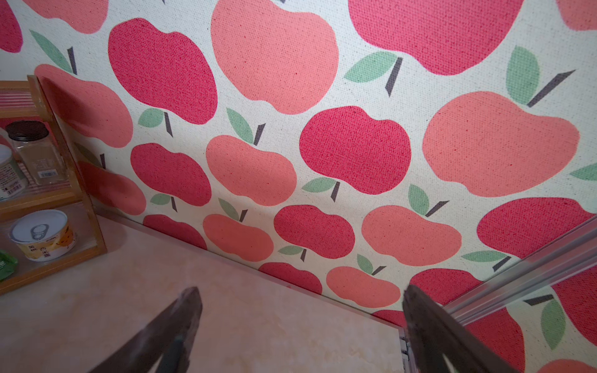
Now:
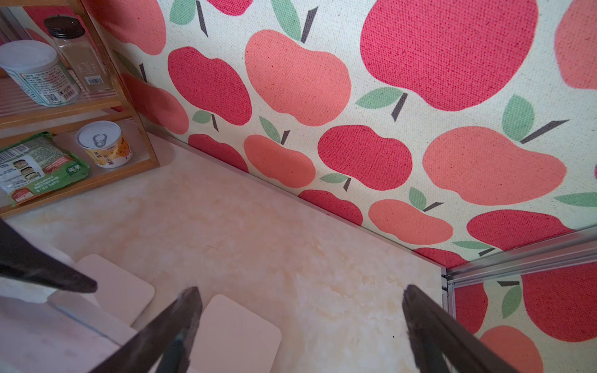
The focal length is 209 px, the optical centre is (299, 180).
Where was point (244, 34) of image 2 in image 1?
[206, 137]
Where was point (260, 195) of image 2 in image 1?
[218, 273]
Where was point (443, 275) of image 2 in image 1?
[402, 337]
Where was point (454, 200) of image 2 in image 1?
[393, 263]
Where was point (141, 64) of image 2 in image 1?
[102, 154]
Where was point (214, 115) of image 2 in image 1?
[173, 197]
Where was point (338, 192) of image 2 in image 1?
[296, 263]
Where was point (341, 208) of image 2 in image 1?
[301, 278]
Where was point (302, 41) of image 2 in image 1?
[255, 144]
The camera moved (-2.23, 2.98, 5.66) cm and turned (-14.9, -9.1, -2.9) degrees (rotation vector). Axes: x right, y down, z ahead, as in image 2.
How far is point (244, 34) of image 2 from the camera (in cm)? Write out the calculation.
Match in image 1: (206, 137)
Lens distortion: small, but non-square pixels can throw off triangulation
Depth by eye ≈ 34.0 cm
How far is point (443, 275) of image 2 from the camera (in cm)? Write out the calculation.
Match in image 1: (402, 337)
Lens distortion: small, but non-square pixels can throw off triangulation
Depth by eye ≈ 54.0 cm
